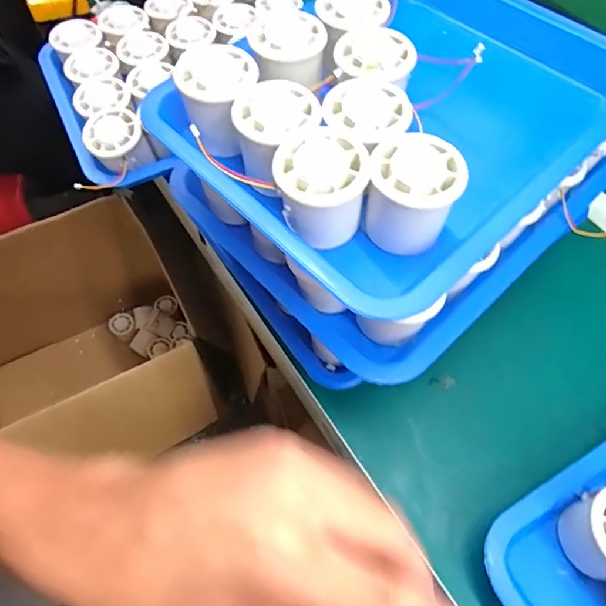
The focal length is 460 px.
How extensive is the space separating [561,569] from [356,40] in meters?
0.41

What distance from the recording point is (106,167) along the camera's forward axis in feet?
1.57

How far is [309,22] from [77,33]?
338mm

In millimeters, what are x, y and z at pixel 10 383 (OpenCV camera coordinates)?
(-697, 192, 1105)

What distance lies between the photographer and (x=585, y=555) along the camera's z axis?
0.33m

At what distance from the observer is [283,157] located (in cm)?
27.9

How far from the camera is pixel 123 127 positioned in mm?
458

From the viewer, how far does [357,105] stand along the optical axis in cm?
30.4

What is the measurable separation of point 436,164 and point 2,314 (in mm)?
907

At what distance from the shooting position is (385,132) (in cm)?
29.2

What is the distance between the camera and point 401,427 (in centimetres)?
38.2

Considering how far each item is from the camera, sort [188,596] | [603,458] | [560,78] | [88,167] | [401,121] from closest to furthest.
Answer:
[188,596] → [401,121] → [603,458] → [560,78] → [88,167]

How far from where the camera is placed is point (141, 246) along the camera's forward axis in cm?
104.5

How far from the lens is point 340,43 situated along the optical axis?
33.7 centimetres

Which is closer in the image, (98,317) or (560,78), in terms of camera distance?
(560,78)

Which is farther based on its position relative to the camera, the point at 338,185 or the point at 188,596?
the point at 338,185

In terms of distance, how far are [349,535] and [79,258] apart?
3.046ft

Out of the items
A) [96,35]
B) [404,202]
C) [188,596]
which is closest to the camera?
[188,596]

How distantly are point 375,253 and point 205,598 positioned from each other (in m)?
0.23

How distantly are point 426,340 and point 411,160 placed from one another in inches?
4.81

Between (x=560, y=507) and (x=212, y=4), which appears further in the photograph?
(x=212, y=4)

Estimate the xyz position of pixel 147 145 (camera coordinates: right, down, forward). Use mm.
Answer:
(-159, -161, 473)

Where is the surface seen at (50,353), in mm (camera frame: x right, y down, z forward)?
(-623, 125, 1147)
